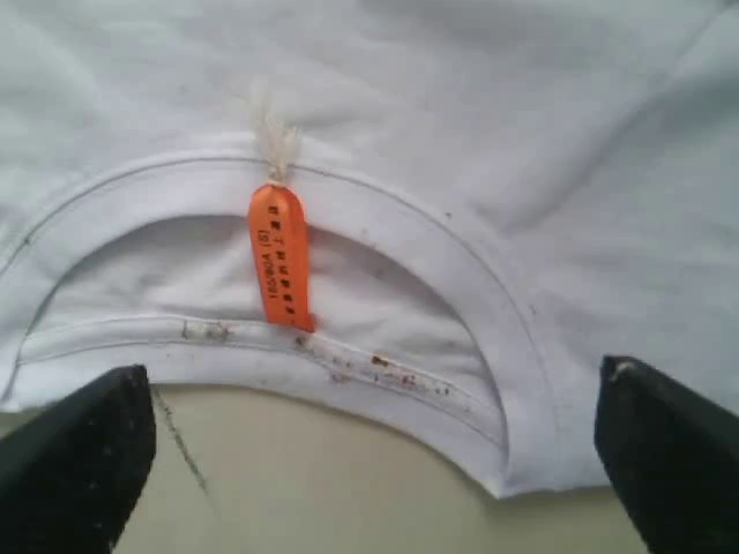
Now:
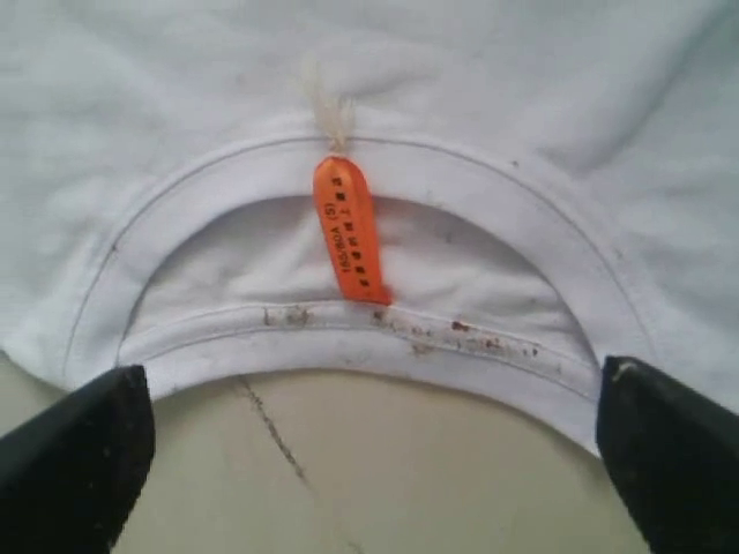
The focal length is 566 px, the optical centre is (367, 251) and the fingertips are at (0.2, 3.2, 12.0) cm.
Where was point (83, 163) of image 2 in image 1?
[1, 149]
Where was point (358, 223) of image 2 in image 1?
[290, 251]
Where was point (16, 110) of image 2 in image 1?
out of view
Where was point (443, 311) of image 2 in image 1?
[364, 345]
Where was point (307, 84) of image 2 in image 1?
[254, 106]
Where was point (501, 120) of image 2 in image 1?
[440, 172]
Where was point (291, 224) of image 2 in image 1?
[221, 242]
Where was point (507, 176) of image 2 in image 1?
[440, 225]
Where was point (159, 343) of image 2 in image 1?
[67, 343]
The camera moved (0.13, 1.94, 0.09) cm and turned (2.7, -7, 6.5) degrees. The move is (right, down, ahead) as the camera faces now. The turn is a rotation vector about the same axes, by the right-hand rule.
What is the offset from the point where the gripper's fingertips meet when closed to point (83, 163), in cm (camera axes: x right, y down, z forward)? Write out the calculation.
Match in image 1: (1, 149)
Lens distortion: small
With the camera's turn undone = (1, 149) rotated by (-2.7, 7, -6.5) degrees = (87, 217)
Shift in y = 217 - 163 = 54 px
Pixels from centre = 217 - 251 = -34 px
Depth = (focal length × move down - pixels from centre × move ahead) / shift = (566 × 1.94 - (-34) × 0.09) / 54 = (1098.04 - (-3.06)) / 54 = 1101.1 / 54 = 20.4 cm
Right of the camera ≈ -10.1 cm
Down from the camera ≈ -3.1 cm
Offset = (right, down, depth) - fingertips = (-10.1, -3.1, 20.4) - (0.2, 3.2, 12.0) = (-10.3, -6.3, 8.4) cm
Would closing now pinch that exact spot? no
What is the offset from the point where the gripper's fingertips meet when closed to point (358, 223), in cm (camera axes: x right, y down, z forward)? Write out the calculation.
Match in image 1: (290, 251)
Lens distortion: small
With the camera's turn undone = (290, 251) rotated by (-2.7, 7, -6.5) degrees = (361, 282)
Shift in y = 282 - 223 = 59 px
Pixels from centre = 282 - 251 = 31 px
Depth = (focal length × move down - pixels from centre × move ahead) / shift = (566 × 1.94 - 31 × 0.09) / 59 = (1098.04 - 2.79) / 59 = 1095.25 / 59 = 18.6 cm
Right of the camera = (x - centre x) × depth / focal length = (358 - 367) × 18.6 / 566 = -0.3 cm
Down from the camera = (y - centre y) × depth / focal length = (223 - 251) × 18.6 / 566 = -0.9 cm
Offset = (right, down, depth) - fingertips = (-0.3, -0.9, 18.6) - (0.2, 3.2, 12.0) = (-0.5, -4.1, 6.6) cm
Would closing now pinch that exact spot? no
